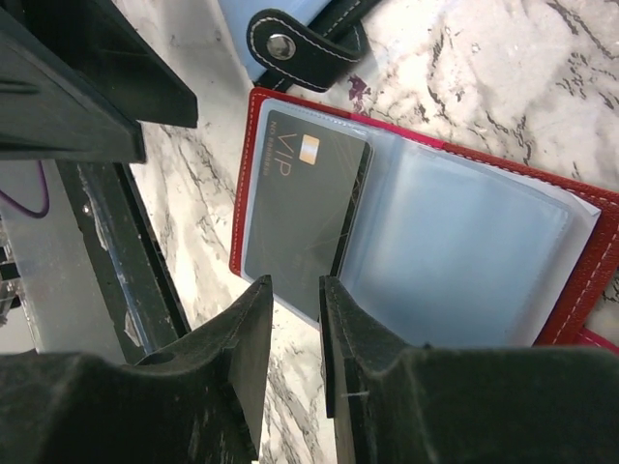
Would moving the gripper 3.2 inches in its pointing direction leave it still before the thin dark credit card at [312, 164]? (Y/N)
N
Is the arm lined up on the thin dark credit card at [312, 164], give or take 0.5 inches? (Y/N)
N
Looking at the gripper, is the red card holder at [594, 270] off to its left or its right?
right
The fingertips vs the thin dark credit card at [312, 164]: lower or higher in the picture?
lower
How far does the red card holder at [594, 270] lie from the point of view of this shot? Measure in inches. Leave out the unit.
4.2
